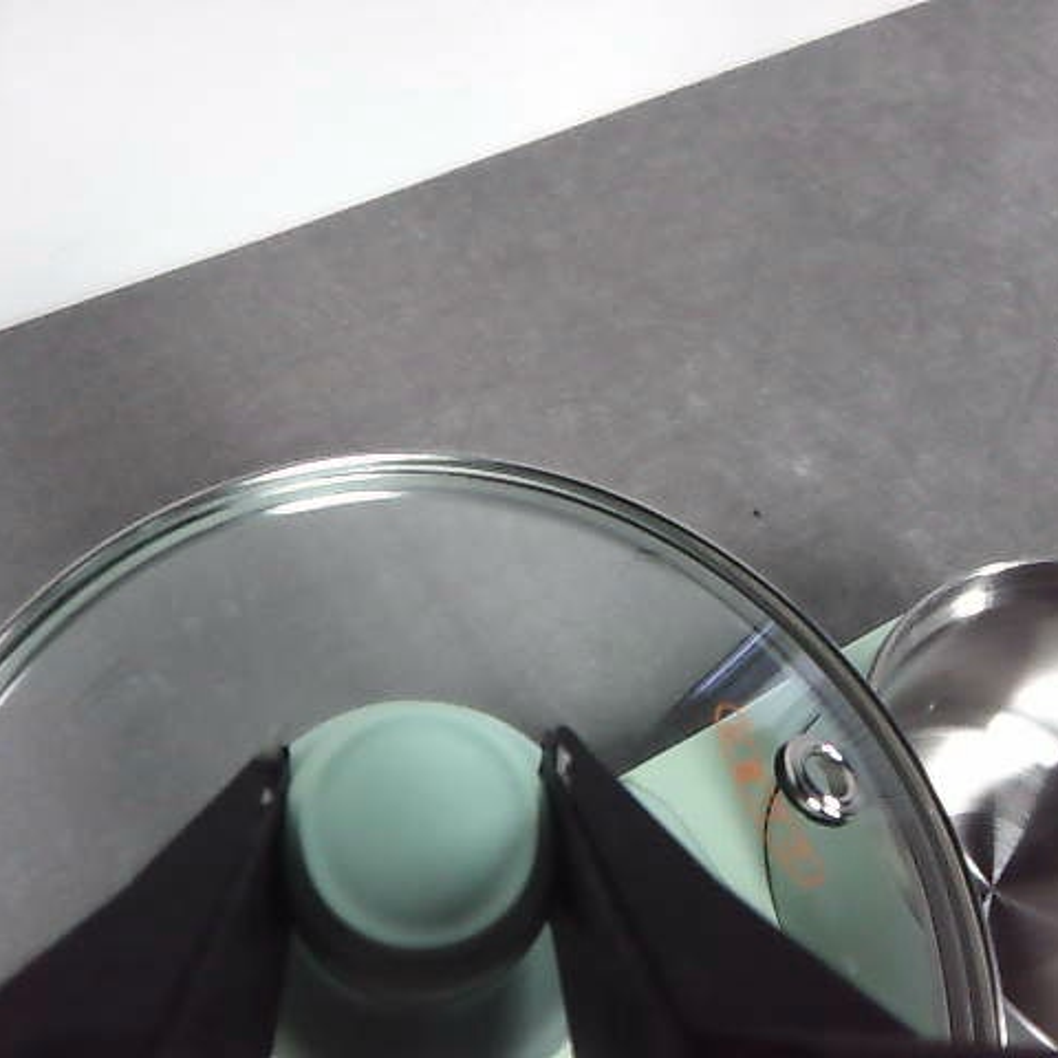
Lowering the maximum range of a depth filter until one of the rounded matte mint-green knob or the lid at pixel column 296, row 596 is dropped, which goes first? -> The lid
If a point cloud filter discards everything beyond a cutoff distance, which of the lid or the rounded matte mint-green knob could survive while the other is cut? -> The rounded matte mint-green knob
